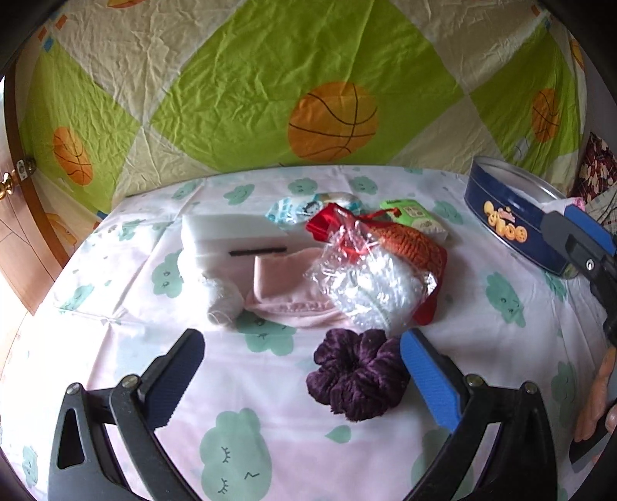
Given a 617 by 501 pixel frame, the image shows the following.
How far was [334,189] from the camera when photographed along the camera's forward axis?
0.33 m

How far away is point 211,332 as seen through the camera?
162mm

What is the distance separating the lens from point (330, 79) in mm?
265

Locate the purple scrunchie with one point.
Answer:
(355, 374)

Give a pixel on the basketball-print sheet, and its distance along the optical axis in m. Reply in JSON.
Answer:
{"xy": [231, 96], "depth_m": 0.277}

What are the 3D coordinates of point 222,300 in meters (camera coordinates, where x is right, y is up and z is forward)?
(-0.054, -0.026, 0.154)

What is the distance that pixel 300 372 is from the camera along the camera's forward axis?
13.9 cm

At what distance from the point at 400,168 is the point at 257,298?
359 mm

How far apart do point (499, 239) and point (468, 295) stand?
0.451ft

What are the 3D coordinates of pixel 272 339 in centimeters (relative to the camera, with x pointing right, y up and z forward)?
(-2.0, -5.3, 15.7)

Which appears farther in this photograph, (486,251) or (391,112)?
(391,112)

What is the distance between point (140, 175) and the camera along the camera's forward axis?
361 millimetres

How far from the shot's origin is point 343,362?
0.12 metres

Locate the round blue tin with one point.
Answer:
[509,220]

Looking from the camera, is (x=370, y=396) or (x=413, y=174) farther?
(x=413, y=174)

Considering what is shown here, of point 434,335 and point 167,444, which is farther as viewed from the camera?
point 434,335

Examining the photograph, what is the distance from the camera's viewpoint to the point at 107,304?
0.593ft

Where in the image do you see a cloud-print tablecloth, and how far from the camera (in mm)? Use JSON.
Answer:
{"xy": [270, 443], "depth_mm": 104}

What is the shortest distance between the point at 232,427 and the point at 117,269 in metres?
0.23

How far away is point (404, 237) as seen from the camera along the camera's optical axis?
17.0 centimetres

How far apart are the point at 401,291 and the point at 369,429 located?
8.6 centimetres
